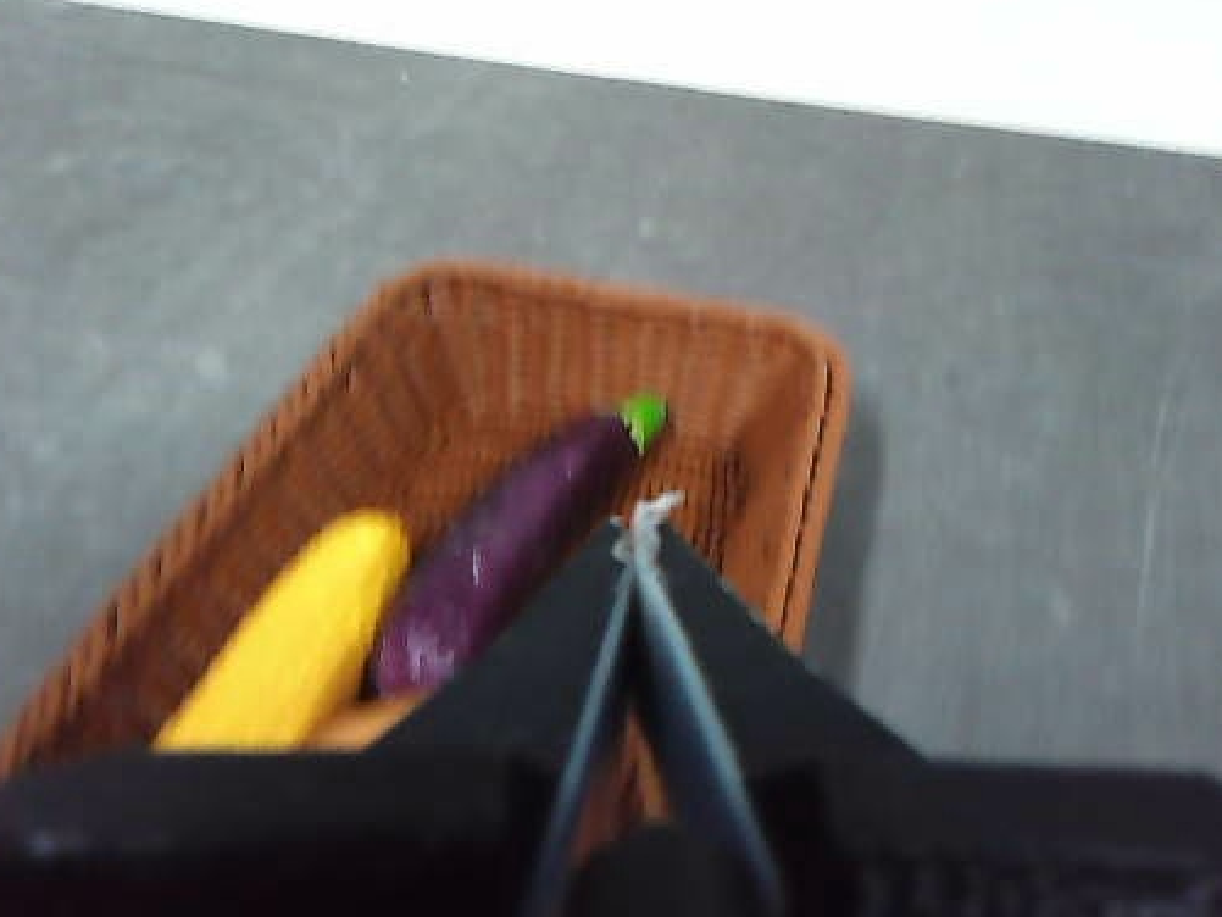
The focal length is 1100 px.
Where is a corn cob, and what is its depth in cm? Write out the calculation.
Location: (293, 635)
Opposite edges: (250, 612), (355, 691)
Apparent size = sqrt((355 - 250)^2 + (691 - 612)^2) = 131 px
True size: about 4.0 cm
Distance = focal length * true size / apparent size = 1100 * 4.0 / 131 = 33.6 cm
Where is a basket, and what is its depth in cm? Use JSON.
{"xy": [462, 337], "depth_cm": 45.8}
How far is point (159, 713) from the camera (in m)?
0.317
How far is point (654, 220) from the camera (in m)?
0.612
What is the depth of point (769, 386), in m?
0.437
